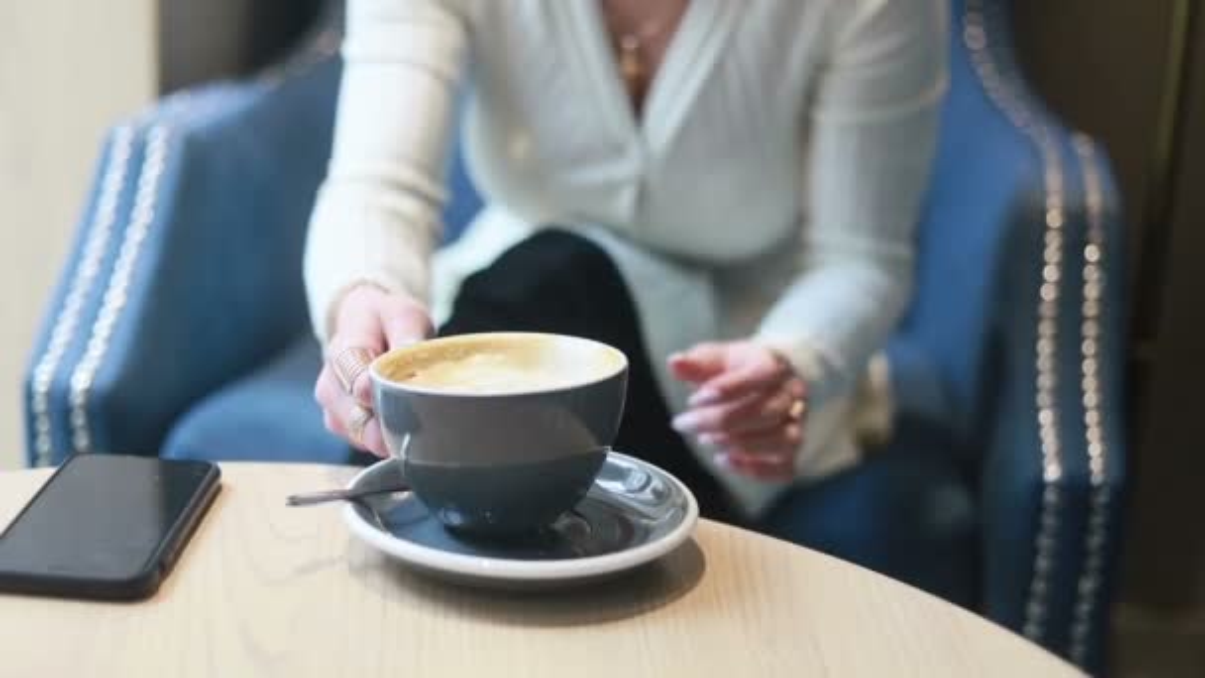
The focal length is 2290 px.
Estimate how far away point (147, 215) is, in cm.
167.0
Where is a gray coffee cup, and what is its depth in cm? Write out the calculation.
Pixel: (500, 425)
Edge pixels: (383, 433), (621, 417)
Apparent size = sqrt((621 - 383)**2 + (433 - 417)**2) = 239 px
Real size ~ 10.7 cm
Depth = focal length * real size / apparent size = 2290 * 10.7 / 239 = 102.5 cm
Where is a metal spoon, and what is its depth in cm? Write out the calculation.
Pixel: (341, 494)
Edge pixels: (286, 500), (409, 486)
Apparent size = sqrt((409 - 286)**2 + (500 - 486)**2) = 124 px
Real size ~ 5.9 cm
Depth = focal length * real size / apparent size = 2290 * 5.9 / 124 = 109.0 cm
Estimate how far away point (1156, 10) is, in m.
2.173
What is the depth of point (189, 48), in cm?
219.0
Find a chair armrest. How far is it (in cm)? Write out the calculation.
Pixel: (181, 262)
Edge pixels: (58, 460), (328, 40)
Apparent size = sqrt((328 - 58)**2 + (460 - 40)**2) = 499 px
Real size ~ 36.9 cm
Depth = focal length * real size / apparent size = 2290 * 36.9 / 499 = 169.3 cm
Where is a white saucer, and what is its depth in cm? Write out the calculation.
Pixel: (549, 556)
Edge pixels: (363, 540), (696, 520)
Apparent size = sqrt((696 - 363)**2 + (540 - 520)**2) = 334 px
Real size ~ 15.4 cm
Depth = focal length * real size / apparent size = 2290 * 15.4 / 334 = 105.6 cm
